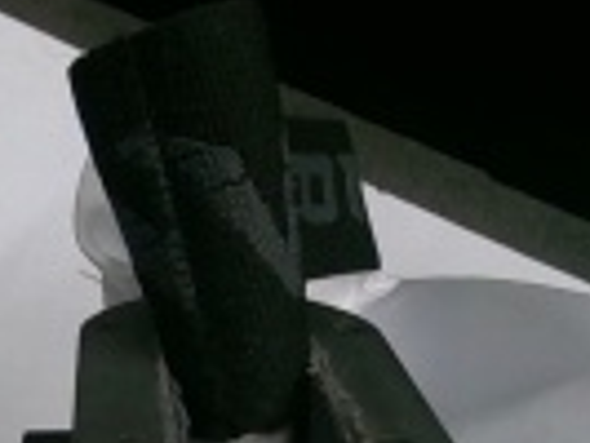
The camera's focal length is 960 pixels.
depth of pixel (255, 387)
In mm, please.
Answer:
92 millimeters or so.
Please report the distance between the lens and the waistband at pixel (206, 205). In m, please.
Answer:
Depth: 0.090 meters.
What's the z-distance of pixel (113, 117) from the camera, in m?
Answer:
0.090 meters.
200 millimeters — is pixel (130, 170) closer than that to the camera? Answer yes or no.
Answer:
yes
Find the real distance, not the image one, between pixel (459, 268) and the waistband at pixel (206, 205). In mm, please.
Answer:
Looks like 400 millimeters.
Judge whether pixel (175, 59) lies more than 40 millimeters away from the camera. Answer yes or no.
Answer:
yes
